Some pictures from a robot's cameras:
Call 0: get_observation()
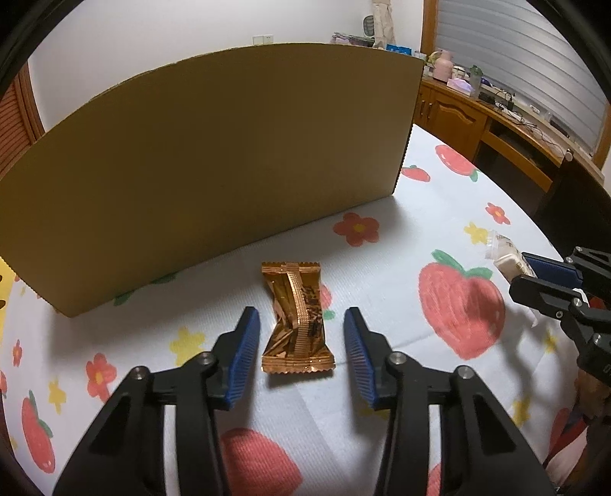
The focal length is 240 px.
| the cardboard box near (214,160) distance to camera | 10 cm |
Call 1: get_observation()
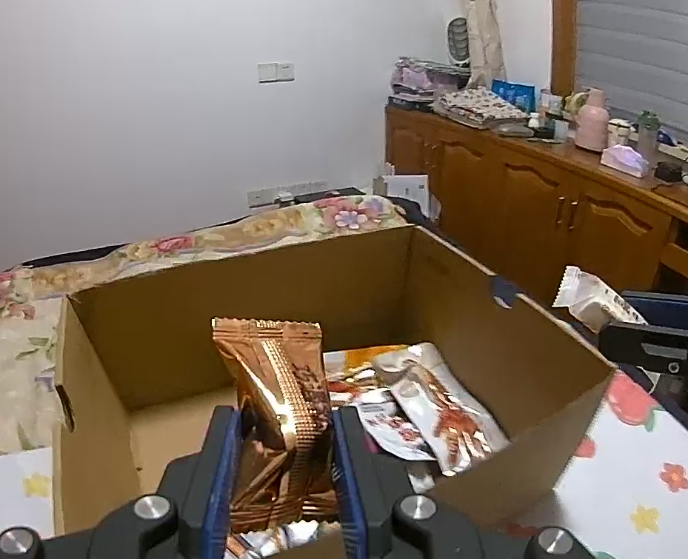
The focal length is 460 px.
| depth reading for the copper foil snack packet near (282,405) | 12 cm |
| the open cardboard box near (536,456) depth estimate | 22 cm |
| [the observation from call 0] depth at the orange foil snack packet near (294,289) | 12 cm |
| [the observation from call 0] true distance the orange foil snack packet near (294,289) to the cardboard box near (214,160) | 8 cm |
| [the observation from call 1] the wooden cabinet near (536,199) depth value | 154 cm |
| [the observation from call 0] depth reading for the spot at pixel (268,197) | 13 cm |
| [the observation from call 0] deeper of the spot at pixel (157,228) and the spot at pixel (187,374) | the spot at pixel (157,228) |
